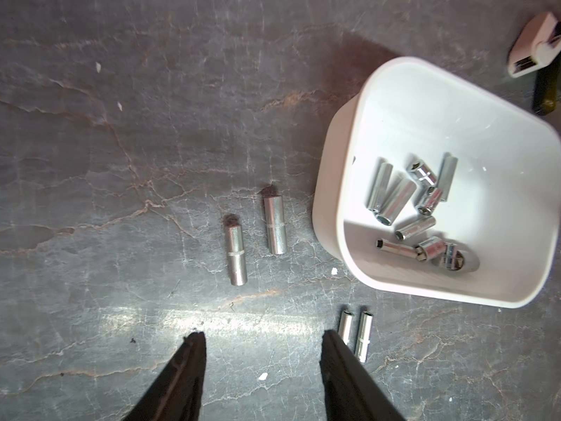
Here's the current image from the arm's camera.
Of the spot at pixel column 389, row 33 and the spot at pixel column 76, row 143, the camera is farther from the spot at pixel column 389, row 33.
